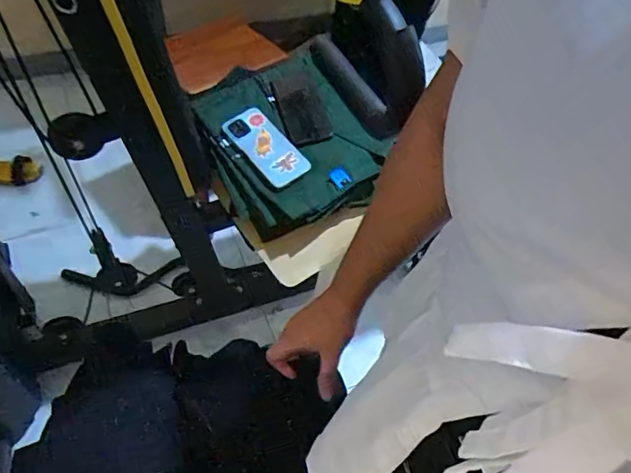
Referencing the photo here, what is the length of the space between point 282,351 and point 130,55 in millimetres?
428

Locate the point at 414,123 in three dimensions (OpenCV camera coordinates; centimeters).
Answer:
(8.8, -10.1, 44.9)

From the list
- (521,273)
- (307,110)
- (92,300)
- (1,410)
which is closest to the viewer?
(521,273)

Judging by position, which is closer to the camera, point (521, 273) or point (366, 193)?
point (521, 273)

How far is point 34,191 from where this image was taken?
5.450 ft

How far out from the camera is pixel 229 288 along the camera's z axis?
1373 mm

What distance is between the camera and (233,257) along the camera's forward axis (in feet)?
5.108

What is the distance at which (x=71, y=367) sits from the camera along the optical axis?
1.255 metres

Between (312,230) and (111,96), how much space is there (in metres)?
0.398

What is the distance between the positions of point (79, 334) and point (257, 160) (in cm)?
73.9

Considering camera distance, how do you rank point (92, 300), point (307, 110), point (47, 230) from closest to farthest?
1. point (307, 110)
2. point (92, 300)
3. point (47, 230)

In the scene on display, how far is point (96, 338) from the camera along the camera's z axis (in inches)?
50.99

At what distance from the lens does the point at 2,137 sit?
5.904 ft

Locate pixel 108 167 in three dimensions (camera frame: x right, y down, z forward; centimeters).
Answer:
(-68.4, -23.0, 166.9)

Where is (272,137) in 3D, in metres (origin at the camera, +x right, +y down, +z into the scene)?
(-0.075, -0.174, 0.888)

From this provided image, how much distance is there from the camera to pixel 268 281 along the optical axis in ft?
4.737

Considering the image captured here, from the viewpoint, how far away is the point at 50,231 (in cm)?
163.8

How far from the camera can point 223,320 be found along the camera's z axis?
1.397 meters

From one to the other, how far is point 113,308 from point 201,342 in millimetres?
273

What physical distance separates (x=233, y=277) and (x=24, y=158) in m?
0.943

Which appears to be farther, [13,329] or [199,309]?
[199,309]

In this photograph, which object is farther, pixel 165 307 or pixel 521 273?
pixel 165 307

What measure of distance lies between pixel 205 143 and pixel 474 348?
798 mm
